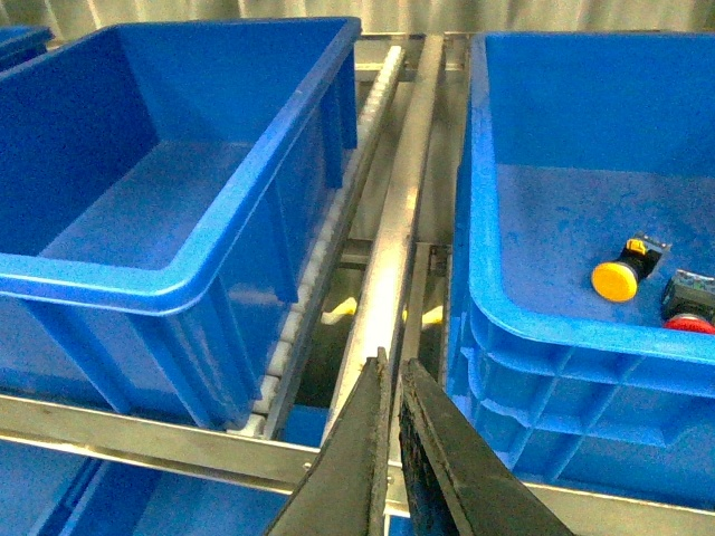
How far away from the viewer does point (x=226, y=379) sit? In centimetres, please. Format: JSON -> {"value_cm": 29.3}
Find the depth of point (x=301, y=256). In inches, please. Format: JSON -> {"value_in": 17.7}
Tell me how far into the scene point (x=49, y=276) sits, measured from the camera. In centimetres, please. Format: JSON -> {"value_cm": 21.7}
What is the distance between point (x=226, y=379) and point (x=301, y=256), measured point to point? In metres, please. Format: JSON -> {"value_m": 0.182}
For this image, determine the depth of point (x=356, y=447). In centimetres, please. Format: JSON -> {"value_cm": 7.0}
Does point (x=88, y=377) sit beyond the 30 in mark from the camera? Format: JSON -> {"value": false}
